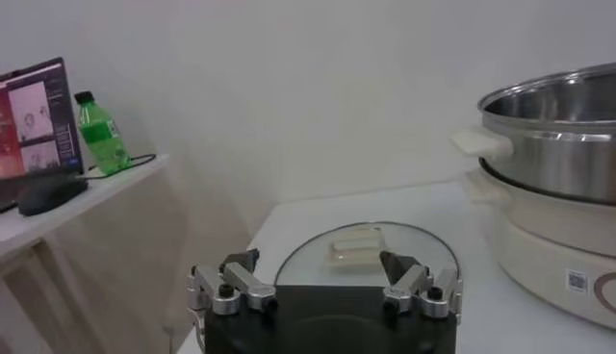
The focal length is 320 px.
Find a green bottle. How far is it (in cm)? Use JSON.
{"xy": [97, 125], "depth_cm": 61.9}
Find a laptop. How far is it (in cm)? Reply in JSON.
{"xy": [39, 139], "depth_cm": 71.8}
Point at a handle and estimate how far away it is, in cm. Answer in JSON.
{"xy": [479, 142], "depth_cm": 35.2}
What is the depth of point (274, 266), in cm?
57.3
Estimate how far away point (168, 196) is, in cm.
92.0
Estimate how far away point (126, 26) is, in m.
0.748
